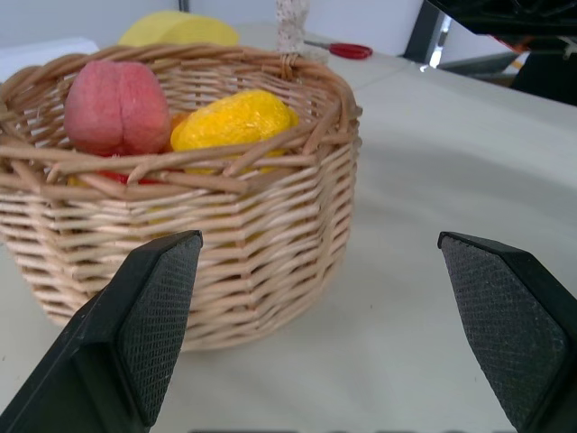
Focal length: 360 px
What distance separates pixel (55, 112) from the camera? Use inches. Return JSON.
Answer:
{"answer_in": 8.5}
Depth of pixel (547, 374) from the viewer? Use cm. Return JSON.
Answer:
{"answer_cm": 6.1}
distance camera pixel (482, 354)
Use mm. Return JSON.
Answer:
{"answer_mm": 82}
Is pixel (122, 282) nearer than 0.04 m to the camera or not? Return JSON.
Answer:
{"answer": false}
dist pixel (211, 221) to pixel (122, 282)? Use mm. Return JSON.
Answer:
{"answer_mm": 68}
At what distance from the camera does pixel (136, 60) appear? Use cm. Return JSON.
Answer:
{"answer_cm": 24.8}
